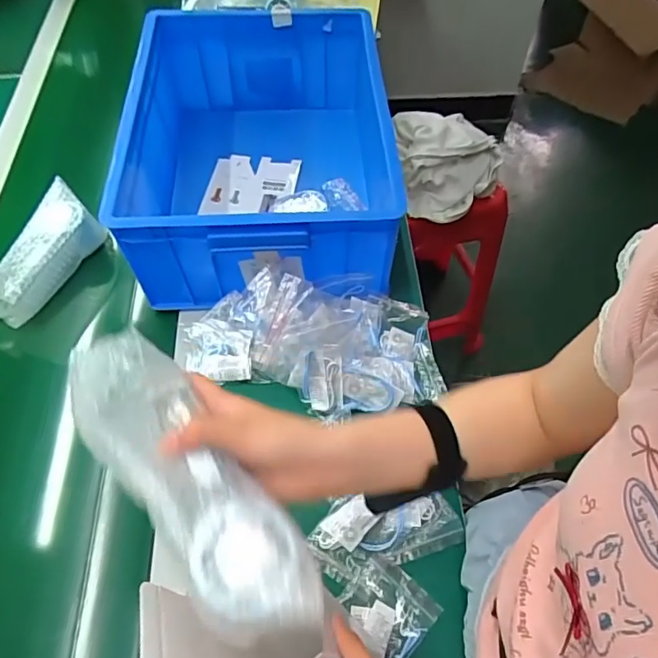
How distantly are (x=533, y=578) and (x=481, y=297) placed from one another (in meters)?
1.088

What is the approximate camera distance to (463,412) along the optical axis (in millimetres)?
374

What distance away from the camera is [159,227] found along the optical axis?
586mm

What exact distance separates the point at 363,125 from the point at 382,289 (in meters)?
0.447

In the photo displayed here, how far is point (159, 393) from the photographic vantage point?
1.078 feet

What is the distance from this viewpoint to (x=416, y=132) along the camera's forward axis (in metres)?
1.064

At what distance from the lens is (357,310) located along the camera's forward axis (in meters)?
0.676

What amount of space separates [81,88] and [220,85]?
22.91 inches

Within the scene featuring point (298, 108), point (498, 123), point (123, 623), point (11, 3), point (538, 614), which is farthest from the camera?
point (498, 123)

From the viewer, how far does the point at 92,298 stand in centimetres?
82.3

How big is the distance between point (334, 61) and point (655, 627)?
0.895 m

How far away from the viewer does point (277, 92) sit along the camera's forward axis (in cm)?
94.1

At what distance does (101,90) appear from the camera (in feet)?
4.393

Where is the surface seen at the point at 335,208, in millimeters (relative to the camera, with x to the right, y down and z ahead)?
(13, -187, 826)

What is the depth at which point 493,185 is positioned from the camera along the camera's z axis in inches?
43.05

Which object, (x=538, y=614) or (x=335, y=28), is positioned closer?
(x=538, y=614)

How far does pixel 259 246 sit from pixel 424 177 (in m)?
0.573

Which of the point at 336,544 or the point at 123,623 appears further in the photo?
the point at 123,623

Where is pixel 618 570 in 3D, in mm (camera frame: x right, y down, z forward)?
(130, 108, 213)

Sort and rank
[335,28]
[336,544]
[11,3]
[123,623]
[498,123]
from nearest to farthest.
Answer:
[336,544] < [123,623] < [335,28] < [11,3] < [498,123]

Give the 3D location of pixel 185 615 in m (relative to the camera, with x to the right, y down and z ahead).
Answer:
(-0.084, 0.168, 0.286)

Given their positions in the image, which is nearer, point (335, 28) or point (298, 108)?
point (335, 28)

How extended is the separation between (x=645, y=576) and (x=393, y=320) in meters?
0.490
